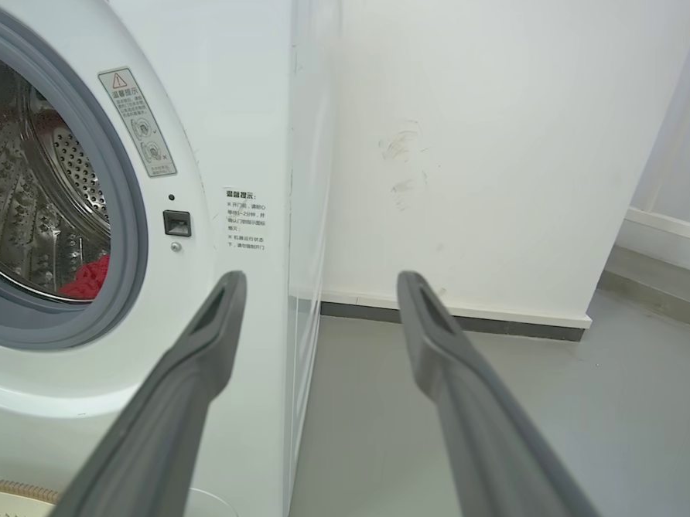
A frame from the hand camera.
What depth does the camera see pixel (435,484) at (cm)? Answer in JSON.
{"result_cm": 63.4}
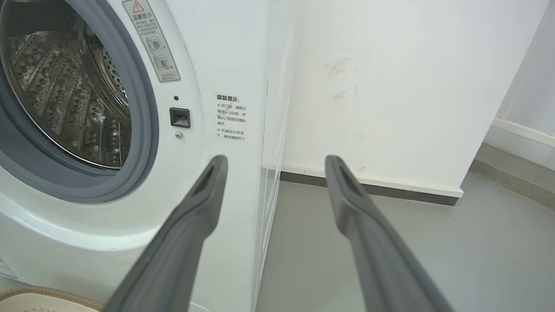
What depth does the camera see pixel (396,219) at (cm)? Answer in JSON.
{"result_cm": 86.0}
